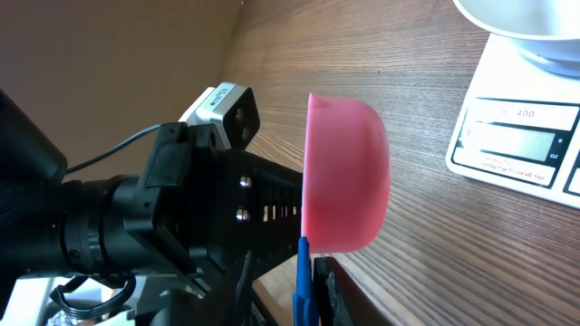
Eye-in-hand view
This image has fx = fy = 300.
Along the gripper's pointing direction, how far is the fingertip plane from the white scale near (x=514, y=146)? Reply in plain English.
Depth-wise, along the approach, the white scale lies in front of the fingers by 4.8 in.
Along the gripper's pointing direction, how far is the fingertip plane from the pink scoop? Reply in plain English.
Depth-wise, along the approach, the pink scoop lies in front of the fingers by 1.1 in.
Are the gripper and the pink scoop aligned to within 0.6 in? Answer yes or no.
no
